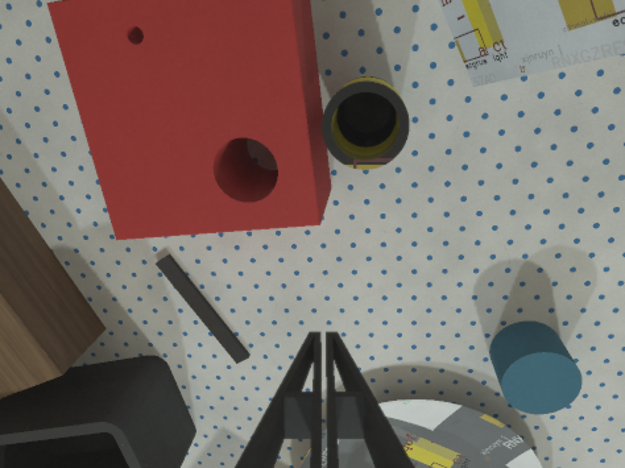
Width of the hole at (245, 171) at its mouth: 2.9cm
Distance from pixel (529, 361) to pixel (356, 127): 15.6cm
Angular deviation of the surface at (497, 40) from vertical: 25 degrees
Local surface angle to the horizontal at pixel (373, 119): 0 degrees
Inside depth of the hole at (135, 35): 0.7cm
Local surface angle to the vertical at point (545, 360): 90 degrees
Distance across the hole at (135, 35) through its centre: 0.7cm
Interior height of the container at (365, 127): 5.4cm
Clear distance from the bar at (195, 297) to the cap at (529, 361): 15.2cm
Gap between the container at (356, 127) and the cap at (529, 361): 13.6cm
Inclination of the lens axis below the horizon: 67 degrees
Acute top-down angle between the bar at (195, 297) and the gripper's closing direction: 57 degrees
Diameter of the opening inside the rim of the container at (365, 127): 2.8cm
